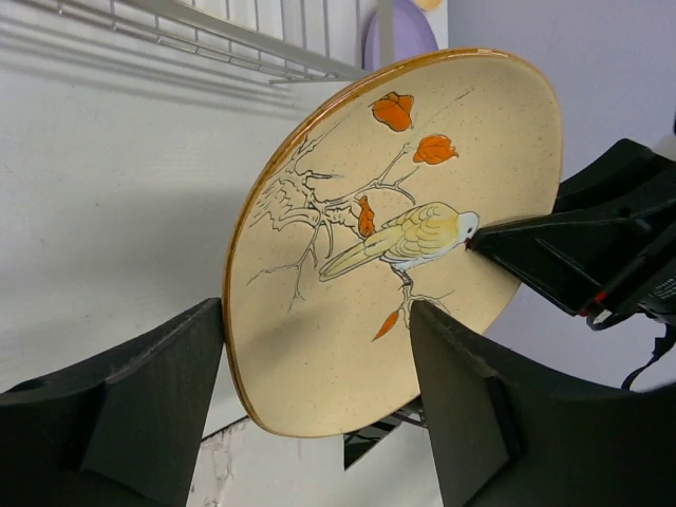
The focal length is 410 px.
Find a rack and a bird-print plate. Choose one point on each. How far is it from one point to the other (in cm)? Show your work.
Rack: pixel (144, 23), depth ≈ 28.7 cm
Bird-print plate: pixel (437, 148), depth ≈ 17.5 cm
Difference across the image ≈ 21.4 cm
Depth difference = 28.7 − 17.5 = 11.2 cm
Straight-line distance = √(difference across the image² + depth difference²) = √(21.4² + 11.2²) = 24.2 cm
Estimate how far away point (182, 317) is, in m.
0.121
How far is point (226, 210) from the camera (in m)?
0.350
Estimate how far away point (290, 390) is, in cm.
18.0
